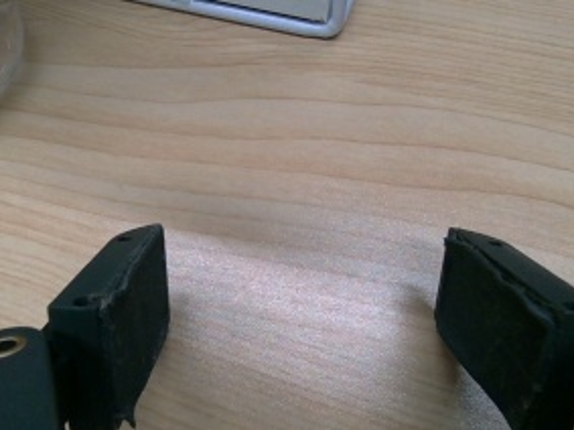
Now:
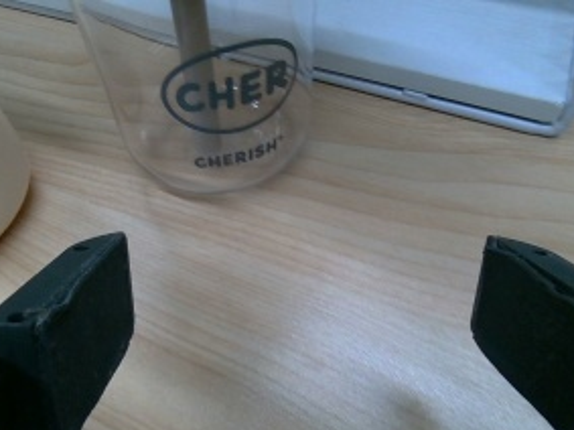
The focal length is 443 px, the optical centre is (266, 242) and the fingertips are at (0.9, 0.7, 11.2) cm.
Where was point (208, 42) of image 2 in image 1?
out of view
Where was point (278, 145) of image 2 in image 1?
out of view
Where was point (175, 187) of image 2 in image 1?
out of view
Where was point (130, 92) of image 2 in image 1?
out of view
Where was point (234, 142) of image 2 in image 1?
out of view
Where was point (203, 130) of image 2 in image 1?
out of view
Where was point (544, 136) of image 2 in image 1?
[321, 38]
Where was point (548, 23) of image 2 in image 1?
out of view
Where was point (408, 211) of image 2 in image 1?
[146, 142]
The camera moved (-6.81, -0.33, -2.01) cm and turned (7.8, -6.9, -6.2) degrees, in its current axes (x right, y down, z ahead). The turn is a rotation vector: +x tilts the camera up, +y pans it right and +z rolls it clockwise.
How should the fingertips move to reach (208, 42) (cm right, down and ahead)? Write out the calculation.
Match in image 1: out of view, so can't triangulate
Estimated depth ≈ 11.6 cm
Right of the camera = (x − centre x) × depth ÷ focal length = (208 − 266) × 11.6 ÷ 443 = -1.5 cm
Down from the camera = (y − centre y) × depth ÷ focal length = (42 − 242) × 11.6 ÷ 443 = -5.2 cm
From the fingertips = (right, down, depth) − fingertips = (-1.5, -5.2, 11.6) − (0.9, 0.7, 11.2) = (-2.4, -5.9, 0.4) cm
Between the fingers? no
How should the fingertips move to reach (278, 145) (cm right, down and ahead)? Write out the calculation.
Match in image 1: out of view, so can't triangulate
Estimated depth ≈ 15.1 cm
Right of the camera = (x − centre x) × depth ÷ focal length = (278 − 266) × 15.1 ÷ 443 = 0.4 cm
Down from the camera = (y − centre y) × depth ÷ focal length = (145 − 242) × 15.1 ÷ 443 = -3.3 cm
From the fingertips = (right, down, depth) − fingertips = (0.4, -3.3, 15.1) − (0.9, 0.7, 11.2) = (-0.5, -4.0, 3.9) cm
Between the fingers? no
